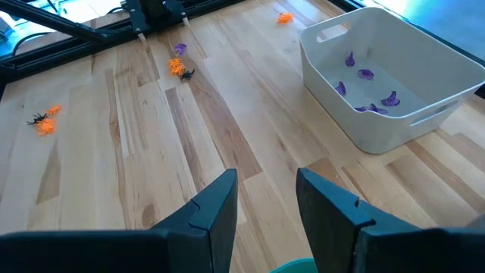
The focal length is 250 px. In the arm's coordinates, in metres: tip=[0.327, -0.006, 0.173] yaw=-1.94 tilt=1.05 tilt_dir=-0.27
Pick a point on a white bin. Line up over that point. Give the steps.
White bin: at (420, 69)
Spot straight below the gripper: (287, 266)
Gap right in the image ≈ 0.205 m
Gap up in the image ≈ 0.226 m
Image right, in the arm's axes = (cos(yaw), sin(yaw)) = (cos(-1.94), sin(-1.94)) = (-0.361, -0.933)
Image up, in the arm's axes = (-sin(yaw), cos(yaw)) = (0.933, -0.361)
Move = gap right × image right + gap up × image up = 0.205 × (-0.361, -0.933) + 0.226 × (0.933, -0.361) = (0.137, -0.273) m
New position = tip + move = (0.327, -0.006) + (0.137, -0.273) = (0.464, -0.279) m
Length of the move = √(0.137² + (-0.273)²) = 0.305 m
Lined up to begin with (within 0.02 m)? 0.305 ≥ 0.02, so no
